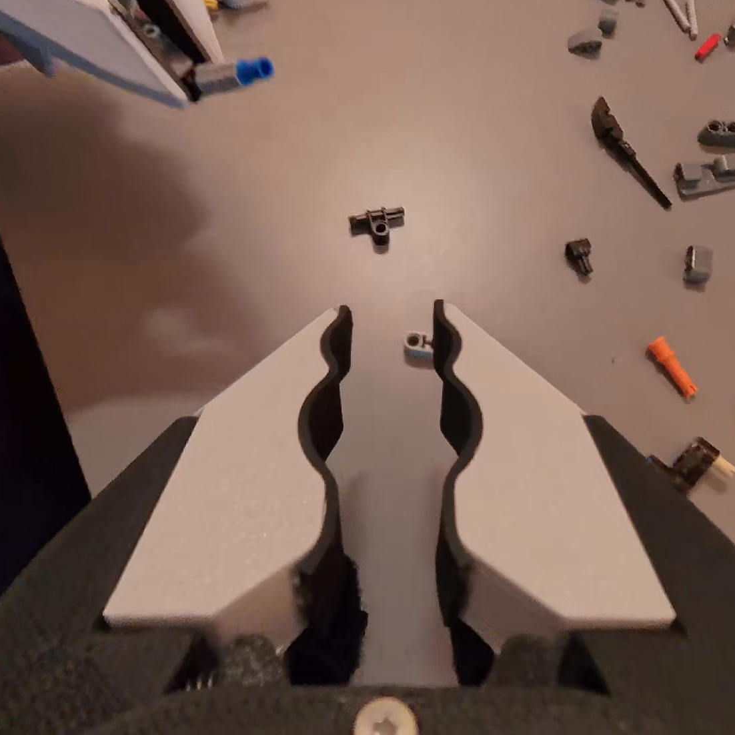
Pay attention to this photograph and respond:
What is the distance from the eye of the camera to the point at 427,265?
0.741 ft

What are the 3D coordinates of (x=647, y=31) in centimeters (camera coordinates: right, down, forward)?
(13.9, -16.6, 25.5)

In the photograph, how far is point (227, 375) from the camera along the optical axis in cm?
21.7

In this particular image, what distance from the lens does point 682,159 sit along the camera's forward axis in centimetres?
23.3

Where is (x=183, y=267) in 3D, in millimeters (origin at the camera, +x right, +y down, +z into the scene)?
(-77, -43, 232)

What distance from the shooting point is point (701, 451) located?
0.608ft

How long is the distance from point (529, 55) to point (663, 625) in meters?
0.269

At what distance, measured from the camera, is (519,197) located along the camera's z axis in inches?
9.16

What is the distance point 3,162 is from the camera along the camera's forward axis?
0.254 m

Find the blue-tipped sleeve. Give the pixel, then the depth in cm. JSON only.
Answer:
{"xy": [231, 73], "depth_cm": 13.8}

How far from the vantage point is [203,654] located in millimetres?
64

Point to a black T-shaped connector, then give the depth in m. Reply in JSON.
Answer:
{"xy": [378, 220], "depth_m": 0.226}

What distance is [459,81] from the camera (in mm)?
253

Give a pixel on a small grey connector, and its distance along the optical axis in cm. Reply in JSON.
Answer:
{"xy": [417, 347], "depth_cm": 20.9}
